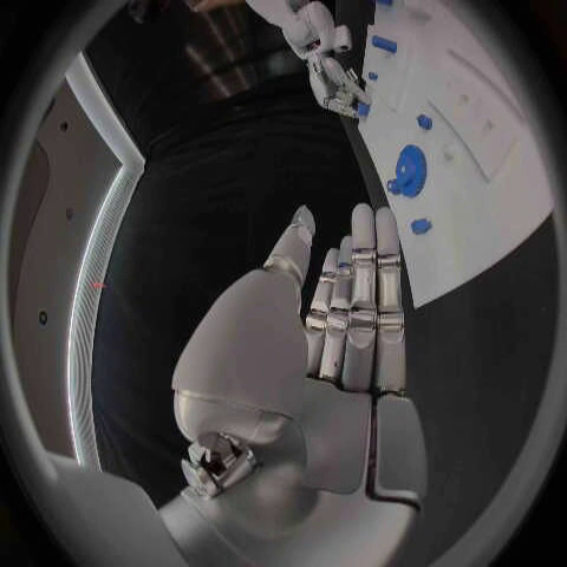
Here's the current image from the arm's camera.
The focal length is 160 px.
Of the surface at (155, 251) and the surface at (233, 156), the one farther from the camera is the surface at (233, 156).
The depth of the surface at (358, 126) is 32 cm.
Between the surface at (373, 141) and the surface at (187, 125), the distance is 177 cm.
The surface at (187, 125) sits 112 cm from the camera.
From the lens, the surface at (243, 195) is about 90 cm away.
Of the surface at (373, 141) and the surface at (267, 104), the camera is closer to the surface at (373, 141).
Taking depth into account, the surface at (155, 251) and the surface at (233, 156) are 76 cm apart.
